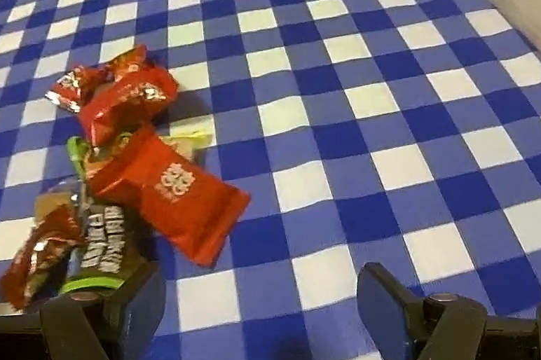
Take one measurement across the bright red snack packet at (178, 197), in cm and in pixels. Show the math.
Actual size ≈ 6.8 cm
Edges: (115, 154), (228, 231)
Size in pixels = √((228 - 115)² + (231 - 154)²) = 137 px
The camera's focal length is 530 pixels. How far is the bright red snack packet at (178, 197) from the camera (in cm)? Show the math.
Depth = focal length · actual size / size in pixels = 530 · 6.8 / 137 = 26.3 cm
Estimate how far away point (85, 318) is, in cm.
8.5
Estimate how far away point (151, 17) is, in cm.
42.0
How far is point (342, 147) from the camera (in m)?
0.293
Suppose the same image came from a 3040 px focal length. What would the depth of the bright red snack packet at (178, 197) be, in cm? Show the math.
Depth = focal length · actual size / size in pixels = 3040 · 6.8 / 137 = 150.9 cm
